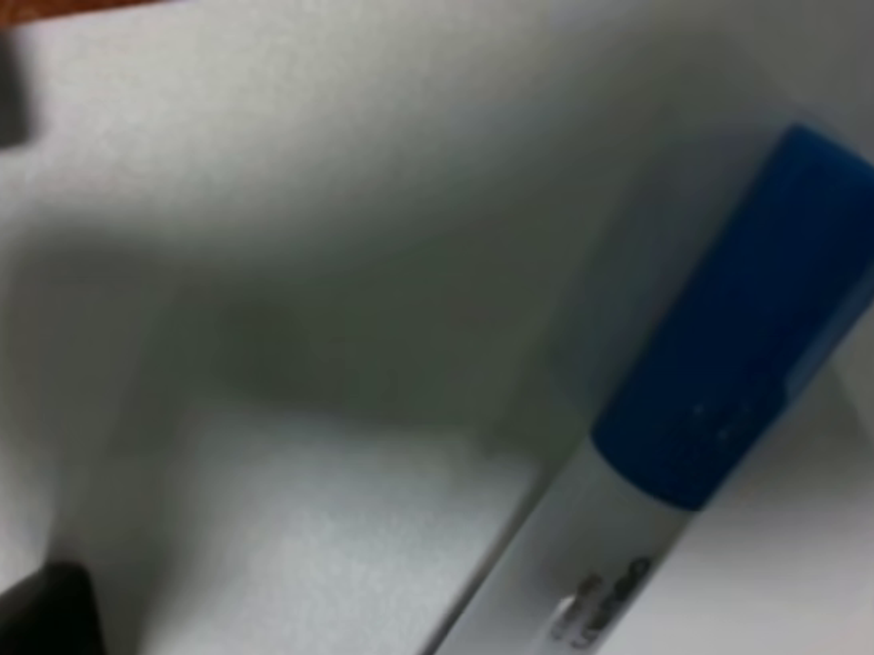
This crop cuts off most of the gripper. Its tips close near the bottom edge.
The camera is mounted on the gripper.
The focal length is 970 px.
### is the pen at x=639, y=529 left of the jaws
no

